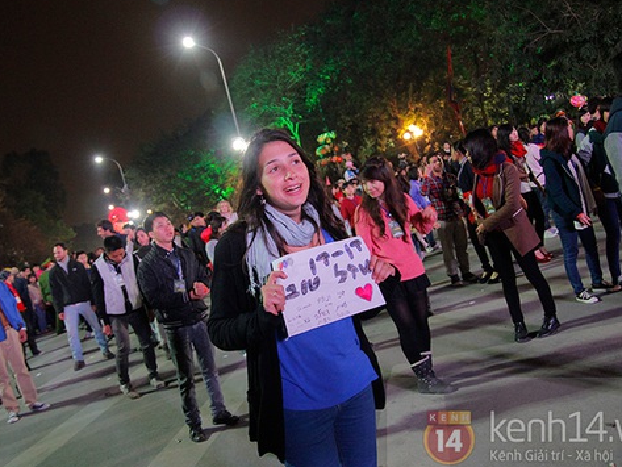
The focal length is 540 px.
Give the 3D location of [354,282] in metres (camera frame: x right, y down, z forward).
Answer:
(0.20, 0.22, 2.47)

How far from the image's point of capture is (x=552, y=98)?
20735 millimetres

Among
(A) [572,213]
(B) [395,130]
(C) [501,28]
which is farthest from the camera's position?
(B) [395,130]

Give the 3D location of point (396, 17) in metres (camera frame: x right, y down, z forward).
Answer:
(5.41, -13.66, 34.83)

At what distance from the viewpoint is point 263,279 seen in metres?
2.38

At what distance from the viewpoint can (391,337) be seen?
7.46m

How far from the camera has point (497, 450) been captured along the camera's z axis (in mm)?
3761

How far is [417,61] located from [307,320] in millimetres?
38006

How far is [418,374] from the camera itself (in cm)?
508

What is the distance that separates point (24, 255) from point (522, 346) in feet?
180

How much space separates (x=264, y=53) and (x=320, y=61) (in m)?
4.48

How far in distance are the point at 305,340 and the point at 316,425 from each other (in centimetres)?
36

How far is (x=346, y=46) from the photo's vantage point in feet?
126

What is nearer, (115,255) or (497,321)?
(497,321)

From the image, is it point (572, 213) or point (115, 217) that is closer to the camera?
point (572, 213)

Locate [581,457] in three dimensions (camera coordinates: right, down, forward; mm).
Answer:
(1721, 1421, 3459)

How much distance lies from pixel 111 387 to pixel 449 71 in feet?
108

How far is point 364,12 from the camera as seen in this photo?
36196 millimetres

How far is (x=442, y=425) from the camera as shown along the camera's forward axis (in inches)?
170

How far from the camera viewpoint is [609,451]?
3.42 meters

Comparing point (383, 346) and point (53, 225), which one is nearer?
point (383, 346)

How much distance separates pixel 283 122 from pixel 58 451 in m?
38.2

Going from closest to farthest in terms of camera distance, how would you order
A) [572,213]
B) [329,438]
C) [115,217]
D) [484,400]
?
[329,438] → [484,400] → [572,213] → [115,217]
